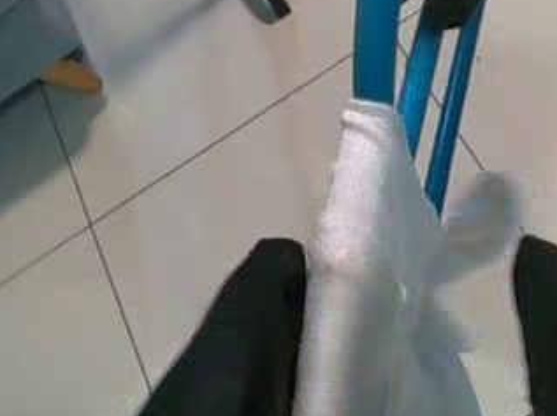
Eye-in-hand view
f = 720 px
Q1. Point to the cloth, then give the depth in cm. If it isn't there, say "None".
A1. (371, 346), 8.1 cm

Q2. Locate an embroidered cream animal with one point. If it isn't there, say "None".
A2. None

